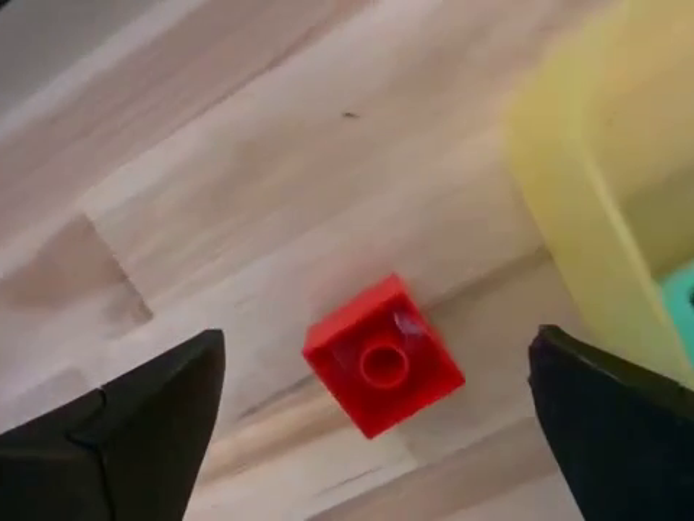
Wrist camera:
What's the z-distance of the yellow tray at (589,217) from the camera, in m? 0.134 m
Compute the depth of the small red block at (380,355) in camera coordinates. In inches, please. 5.0 in
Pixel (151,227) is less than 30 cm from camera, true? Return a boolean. True
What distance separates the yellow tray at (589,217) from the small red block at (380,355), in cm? 7.1 cm
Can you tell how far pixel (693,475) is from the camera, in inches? 2.5 in
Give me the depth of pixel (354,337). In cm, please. 12.5 cm
